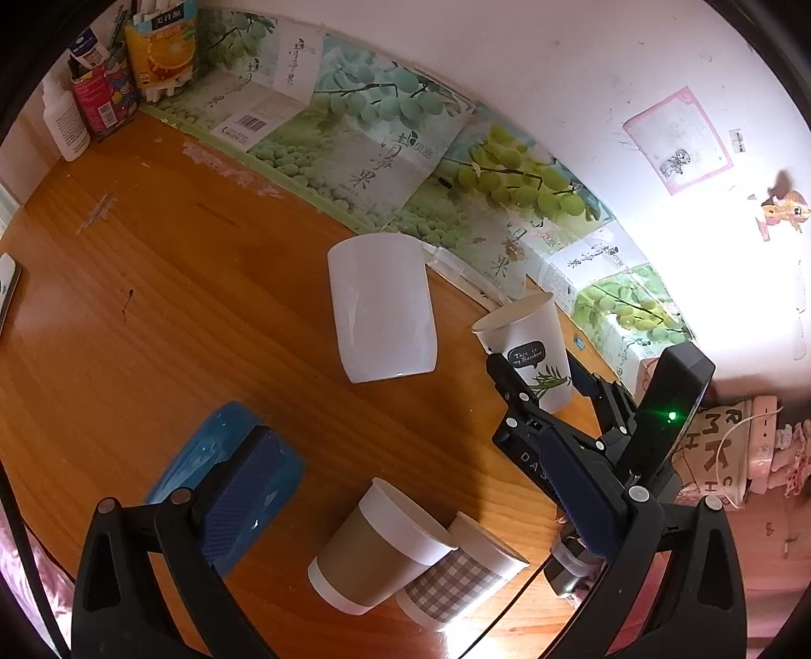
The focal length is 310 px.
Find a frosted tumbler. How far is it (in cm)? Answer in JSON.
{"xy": [378, 280], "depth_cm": 18.4}
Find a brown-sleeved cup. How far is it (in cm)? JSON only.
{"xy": [390, 541], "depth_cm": 14.6}
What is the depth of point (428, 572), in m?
0.173
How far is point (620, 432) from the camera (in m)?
0.175
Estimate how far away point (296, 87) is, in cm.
23.5
